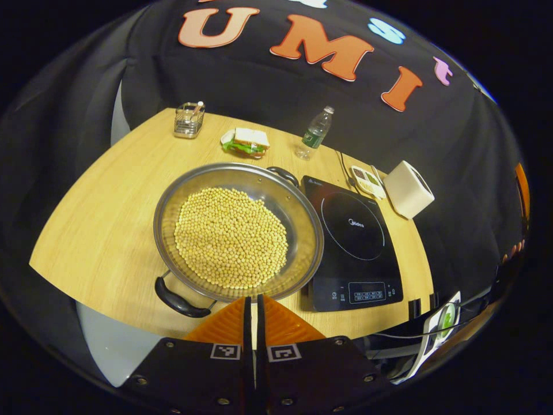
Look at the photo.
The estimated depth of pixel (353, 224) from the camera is 38.2 centimeters.
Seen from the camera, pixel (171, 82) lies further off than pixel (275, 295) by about 34.4 centimeters.
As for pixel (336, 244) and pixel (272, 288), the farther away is pixel (336, 244).
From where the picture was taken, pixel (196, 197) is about 30.1 centimeters away.
